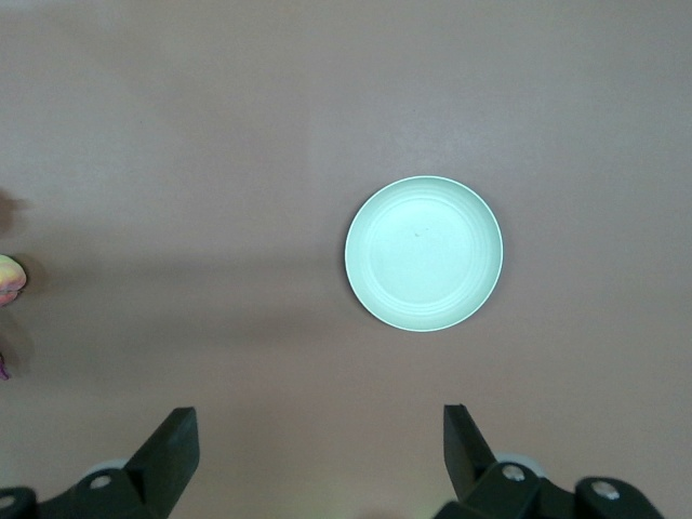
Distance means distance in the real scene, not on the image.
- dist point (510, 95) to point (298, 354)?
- 19 inches
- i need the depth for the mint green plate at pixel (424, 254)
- 24 inches
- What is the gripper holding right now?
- Nothing
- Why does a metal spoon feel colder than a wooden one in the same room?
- Metal conducts heat away from your hand faster than wood does.
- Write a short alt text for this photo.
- A pale green plate sits on a plain surface in front of a robot's open gripper.
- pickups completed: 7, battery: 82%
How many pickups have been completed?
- 7 pickups
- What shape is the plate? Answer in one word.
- Round
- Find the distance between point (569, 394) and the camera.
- 25 inches
